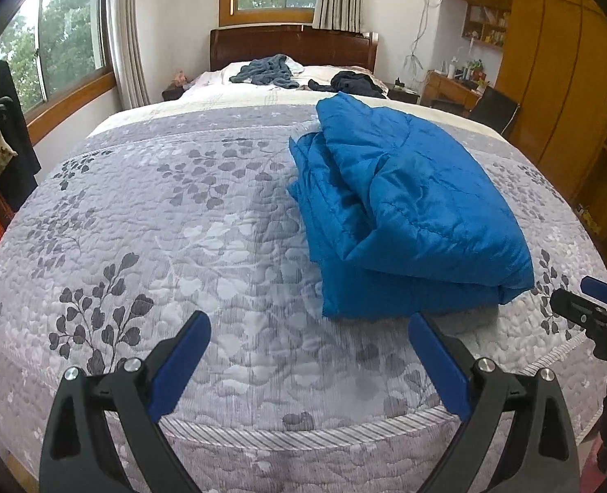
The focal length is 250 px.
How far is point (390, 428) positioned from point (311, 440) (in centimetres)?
6.2

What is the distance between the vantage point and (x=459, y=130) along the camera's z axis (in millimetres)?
561

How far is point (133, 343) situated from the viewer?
0.594ft

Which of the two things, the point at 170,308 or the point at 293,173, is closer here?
the point at 170,308

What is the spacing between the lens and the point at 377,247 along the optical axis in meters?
0.134

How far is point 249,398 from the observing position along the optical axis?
0.547 feet

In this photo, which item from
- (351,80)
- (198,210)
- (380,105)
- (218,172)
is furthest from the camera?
(351,80)

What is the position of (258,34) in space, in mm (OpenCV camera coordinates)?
(-479, -2185, 1873)

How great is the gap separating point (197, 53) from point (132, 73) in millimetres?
1061

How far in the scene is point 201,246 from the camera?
25.8 centimetres

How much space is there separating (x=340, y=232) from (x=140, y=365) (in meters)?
0.135

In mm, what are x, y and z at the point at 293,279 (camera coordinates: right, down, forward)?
(-10, 31, 239)

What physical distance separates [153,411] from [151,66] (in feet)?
9.177

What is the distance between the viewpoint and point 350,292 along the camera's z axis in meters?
0.190

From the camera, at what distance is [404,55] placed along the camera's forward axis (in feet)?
6.660

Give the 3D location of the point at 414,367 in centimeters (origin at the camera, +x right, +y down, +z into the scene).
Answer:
(9.5, 10.5, 18.5)

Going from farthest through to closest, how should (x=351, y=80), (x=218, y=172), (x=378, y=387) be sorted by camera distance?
(x=351, y=80) → (x=218, y=172) → (x=378, y=387)

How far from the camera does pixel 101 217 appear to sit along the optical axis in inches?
11.04

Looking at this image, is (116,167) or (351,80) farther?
(351,80)

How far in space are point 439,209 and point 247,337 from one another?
178 millimetres

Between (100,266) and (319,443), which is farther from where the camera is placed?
(100,266)

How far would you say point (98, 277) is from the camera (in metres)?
0.218

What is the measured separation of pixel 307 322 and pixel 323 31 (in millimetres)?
2806
